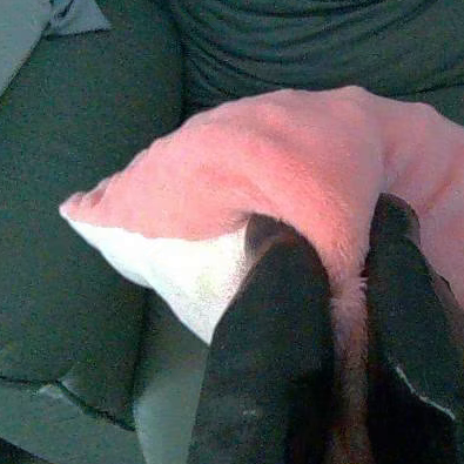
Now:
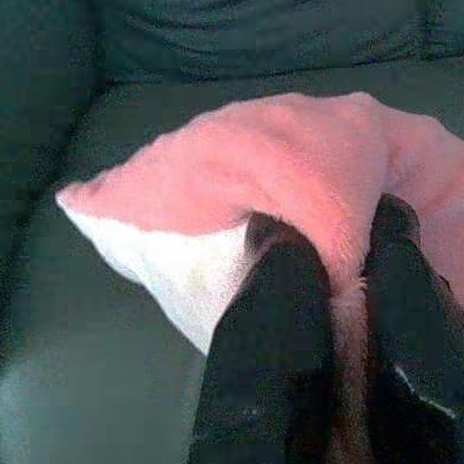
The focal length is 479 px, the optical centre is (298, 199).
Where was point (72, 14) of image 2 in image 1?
[165, 49]
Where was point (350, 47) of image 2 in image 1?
[413, 76]
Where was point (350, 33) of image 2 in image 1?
[414, 63]
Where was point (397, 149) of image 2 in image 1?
moved
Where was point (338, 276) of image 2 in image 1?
moved
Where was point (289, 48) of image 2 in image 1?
[356, 78]
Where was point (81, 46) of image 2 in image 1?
[172, 78]
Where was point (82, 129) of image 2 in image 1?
hidden
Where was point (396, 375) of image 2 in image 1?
on the gripper
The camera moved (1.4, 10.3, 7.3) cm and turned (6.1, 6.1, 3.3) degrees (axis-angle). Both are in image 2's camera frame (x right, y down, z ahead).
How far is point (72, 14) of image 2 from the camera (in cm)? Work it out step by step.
Same point in image 1: (165, 49)
Lens distortion: small
Corrected for the turn = (165, 49) rotated by (-6.1, -6.1, -3.3) degrees = (105, 108)
Parallax in y = 108 - 14 = 94 px
Pixels from centre = 108 - 199 = -91 px
Depth = (focal length × move down - pixels from centre × move ahead) / parallax = (479 × 10.3 - (-91) × 7.3) / 94 = (4933.7 - (-664.3)) / 94 = 5598 / 94 = 59.6 cm
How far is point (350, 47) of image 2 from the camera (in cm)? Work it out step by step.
Same point in image 1: (413, 76)
Lens distortion: small
Corrected for the turn = (413, 76) rotated by (-6.1, -6.1, -3.3) degrees = (353, 126)
Parallax in y = 126 - 47 = 79 px
Pixels from centre = 126 - 199 = -73 px
Depth = (focal length × move down - pixels from centre × move ahead) / parallax = (479 × 10.3 - (-73) × 7.3) / 79 = (4933.7 - (-532.9)) / 79 = 5466.6 / 79 = 69.2 cm
